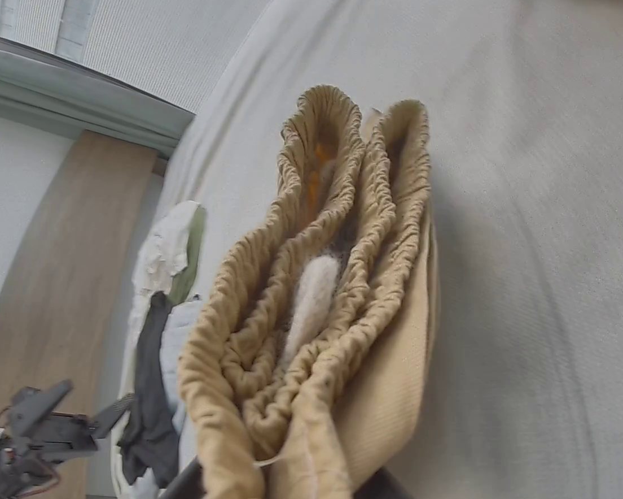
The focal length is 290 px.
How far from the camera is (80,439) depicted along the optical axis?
0.22 meters

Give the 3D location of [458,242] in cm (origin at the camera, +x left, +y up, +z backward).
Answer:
(-7.3, 0.4, -13.7)

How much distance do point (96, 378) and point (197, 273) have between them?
0.65 meters

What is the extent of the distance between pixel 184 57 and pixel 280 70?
942mm

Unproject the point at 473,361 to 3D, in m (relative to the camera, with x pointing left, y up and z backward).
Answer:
(-0.072, -0.048, -0.116)

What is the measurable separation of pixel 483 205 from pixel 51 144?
64.71 inches

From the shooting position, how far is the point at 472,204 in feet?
0.45

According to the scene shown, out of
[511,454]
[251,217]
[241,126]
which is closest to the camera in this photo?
[511,454]

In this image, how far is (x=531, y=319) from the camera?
0.10 meters

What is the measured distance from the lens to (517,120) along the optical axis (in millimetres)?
123

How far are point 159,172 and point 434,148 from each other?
1.45m

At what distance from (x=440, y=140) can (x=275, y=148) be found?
0.23m

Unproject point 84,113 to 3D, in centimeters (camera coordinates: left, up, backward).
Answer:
(98.5, 61.3, -99.6)

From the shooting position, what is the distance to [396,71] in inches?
8.06

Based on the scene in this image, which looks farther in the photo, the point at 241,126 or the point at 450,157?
the point at 241,126

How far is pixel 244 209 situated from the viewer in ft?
1.22

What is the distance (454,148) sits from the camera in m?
0.15

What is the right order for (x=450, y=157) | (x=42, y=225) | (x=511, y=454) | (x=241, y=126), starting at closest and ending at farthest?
1. (x=511, y=454)
2. (x=450, y=157)
3. (x=241, y=126)
4. (x=42, y=225)

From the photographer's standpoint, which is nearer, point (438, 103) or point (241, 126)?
point (438, 103)

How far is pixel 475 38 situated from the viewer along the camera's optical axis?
0.15 m

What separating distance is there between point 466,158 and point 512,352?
0.10 m

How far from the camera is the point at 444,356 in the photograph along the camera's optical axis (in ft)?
0.42

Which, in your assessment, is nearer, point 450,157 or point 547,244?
point 547,244
